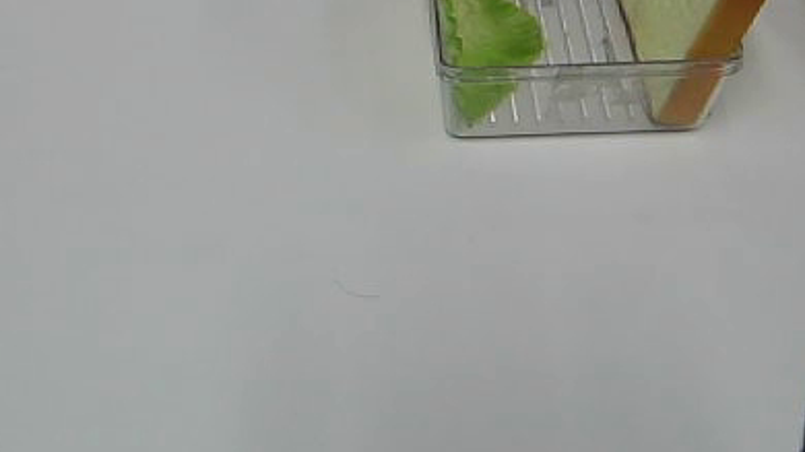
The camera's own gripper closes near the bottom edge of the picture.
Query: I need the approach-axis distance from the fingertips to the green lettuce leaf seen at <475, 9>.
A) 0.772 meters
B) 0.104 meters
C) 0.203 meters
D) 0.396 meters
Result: D
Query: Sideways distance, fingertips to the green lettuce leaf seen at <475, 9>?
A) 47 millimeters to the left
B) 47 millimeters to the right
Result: B
